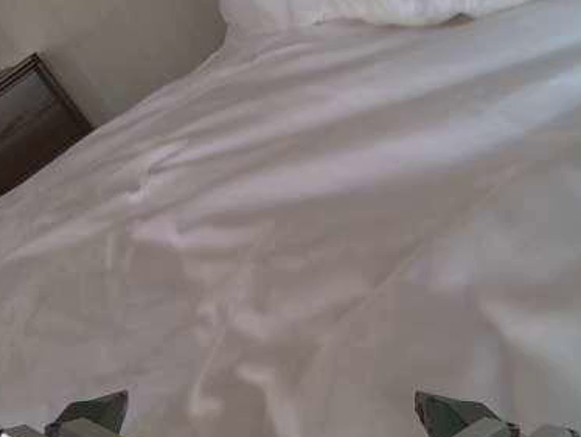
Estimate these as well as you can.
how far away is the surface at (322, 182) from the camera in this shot 494 millimetres.
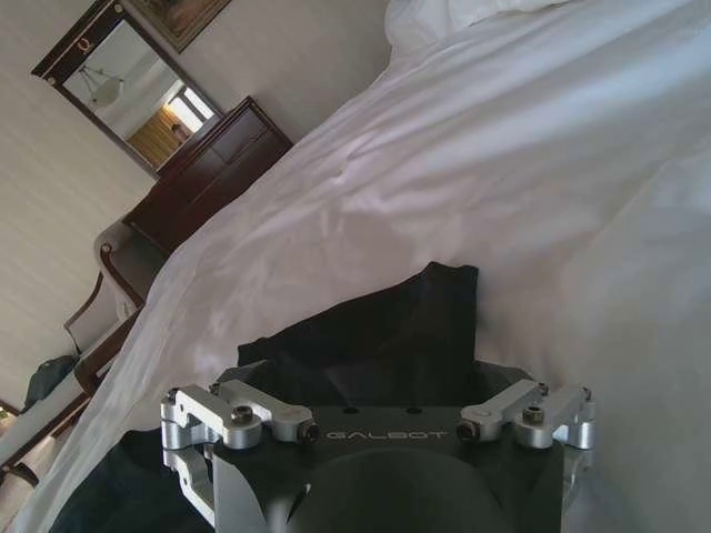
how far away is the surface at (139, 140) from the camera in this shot 3043 millimetres.
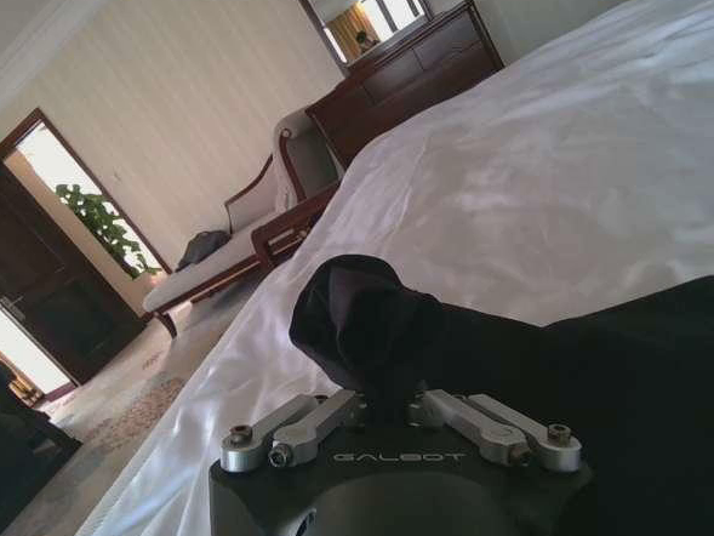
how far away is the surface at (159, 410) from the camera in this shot 2507 millimetres.
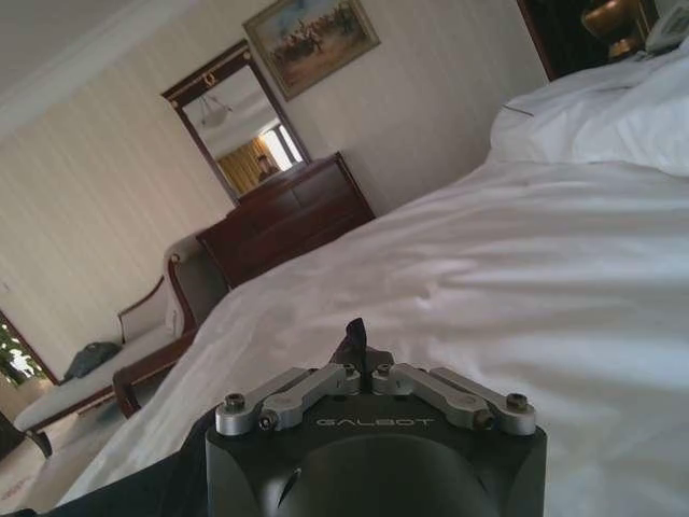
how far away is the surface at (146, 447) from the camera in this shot 688 millimetres.
